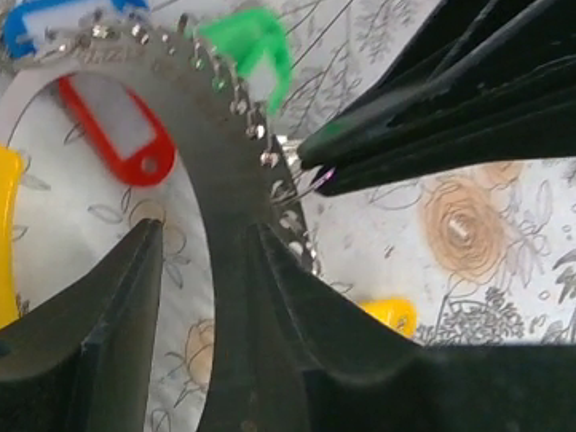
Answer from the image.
- In which direction, left or right, would the red tag at [133, 142] travel across the frame if it were taken away from the middle?
- left
- If only the left half of the picture were blacked out, would the red tag at [133, 142] be mostly blacked out too?
- yes
